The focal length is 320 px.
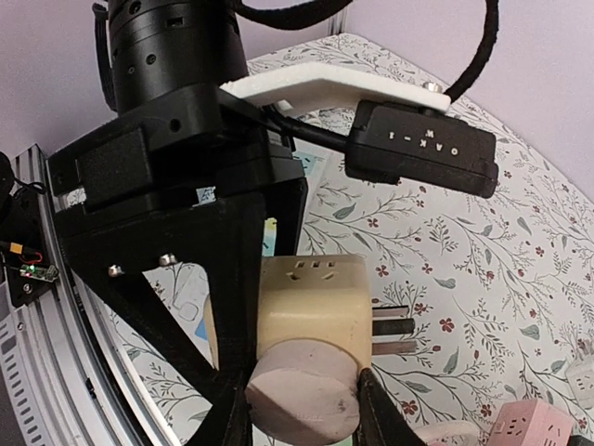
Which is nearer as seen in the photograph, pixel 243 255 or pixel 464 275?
pixel 243 255

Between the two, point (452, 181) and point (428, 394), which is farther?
point (428, 394)

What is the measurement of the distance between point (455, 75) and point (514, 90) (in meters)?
0.132

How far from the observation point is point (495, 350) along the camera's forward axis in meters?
0.279

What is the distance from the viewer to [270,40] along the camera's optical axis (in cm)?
62.7

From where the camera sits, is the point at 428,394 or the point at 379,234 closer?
the point at 428,394

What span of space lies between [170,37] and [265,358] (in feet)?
0.360

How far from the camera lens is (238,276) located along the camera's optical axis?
0.264ft

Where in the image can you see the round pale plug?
[302,399]

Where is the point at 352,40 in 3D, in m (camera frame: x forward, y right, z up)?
(0.657, 0.128, 0.427)

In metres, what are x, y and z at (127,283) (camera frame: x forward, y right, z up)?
(0.091, -0.055, -0.020)

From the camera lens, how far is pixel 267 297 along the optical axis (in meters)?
0.101

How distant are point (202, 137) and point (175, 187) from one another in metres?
0.018

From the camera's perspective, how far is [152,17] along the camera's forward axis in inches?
3.45

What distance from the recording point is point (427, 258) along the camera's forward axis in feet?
1.119

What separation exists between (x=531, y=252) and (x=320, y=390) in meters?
0.415

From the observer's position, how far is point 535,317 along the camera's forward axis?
0.981ft

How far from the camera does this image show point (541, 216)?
0.388 m
